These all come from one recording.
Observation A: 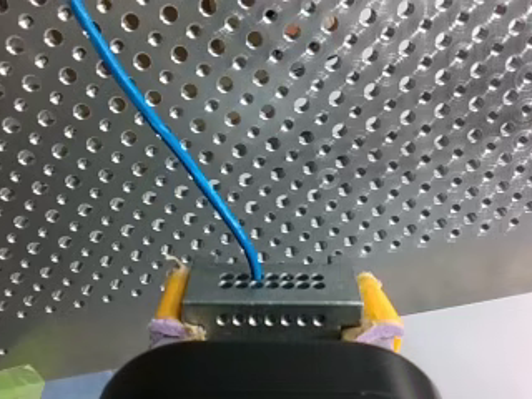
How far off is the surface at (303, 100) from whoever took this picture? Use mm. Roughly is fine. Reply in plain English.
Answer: Approximately 286 mm.
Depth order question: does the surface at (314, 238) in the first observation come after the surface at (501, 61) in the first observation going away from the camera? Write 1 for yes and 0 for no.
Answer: 1
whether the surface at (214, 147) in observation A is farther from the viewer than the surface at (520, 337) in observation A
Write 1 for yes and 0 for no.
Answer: 0
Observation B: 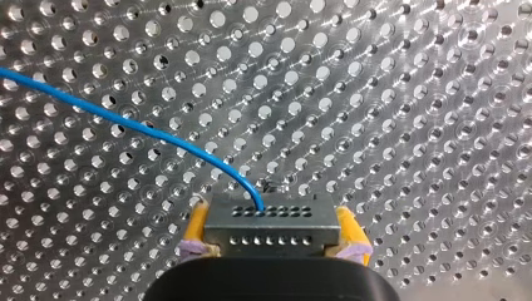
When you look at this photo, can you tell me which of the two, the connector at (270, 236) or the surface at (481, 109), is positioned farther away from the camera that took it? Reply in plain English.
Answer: That's the surface at (481, 109).
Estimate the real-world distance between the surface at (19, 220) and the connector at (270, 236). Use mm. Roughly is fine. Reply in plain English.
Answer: Just about 245 mm.
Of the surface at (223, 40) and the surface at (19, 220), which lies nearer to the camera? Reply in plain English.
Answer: The surface at (223, 40) is closer.
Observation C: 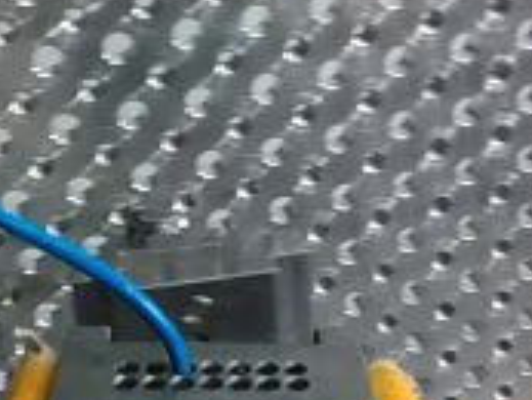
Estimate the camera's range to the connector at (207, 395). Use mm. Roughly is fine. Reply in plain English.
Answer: The camera is 114 mm from the connector at (207, 395).
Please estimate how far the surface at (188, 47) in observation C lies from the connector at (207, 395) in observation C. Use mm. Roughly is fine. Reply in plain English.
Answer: Looks like 162 mm.
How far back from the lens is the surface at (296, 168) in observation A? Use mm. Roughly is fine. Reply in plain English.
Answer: About 304 mm from the camera.
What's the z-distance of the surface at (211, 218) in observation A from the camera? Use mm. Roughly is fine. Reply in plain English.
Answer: The camera is 317 mm from the surface at (211, 218) in observation A.
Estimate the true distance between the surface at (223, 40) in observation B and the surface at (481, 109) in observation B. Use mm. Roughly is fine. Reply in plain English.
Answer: They're about 170 mm apart.
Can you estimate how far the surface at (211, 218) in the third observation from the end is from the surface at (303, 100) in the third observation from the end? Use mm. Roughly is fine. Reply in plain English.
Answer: ~93 mm
